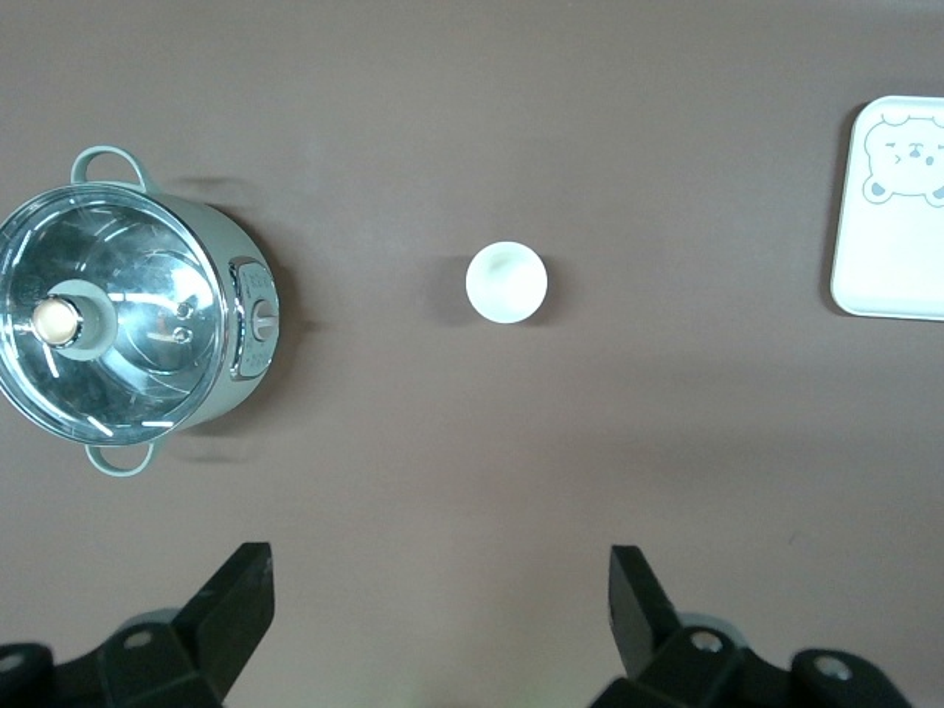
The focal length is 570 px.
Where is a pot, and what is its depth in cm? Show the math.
Position in the image: (139, 301)
Edges: (22, 412), (220, 214)
Size in the image = sqrt((220 - 22)^2 + (412 - 214)^2) = 280 px
Actual size: about 26.5 cm
Distance = focal length * actual size / size in the image = 570 * 26.5 / 280 = 53.9 cm
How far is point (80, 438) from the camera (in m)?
0.540
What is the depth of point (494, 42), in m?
0.597
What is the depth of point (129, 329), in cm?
56.9
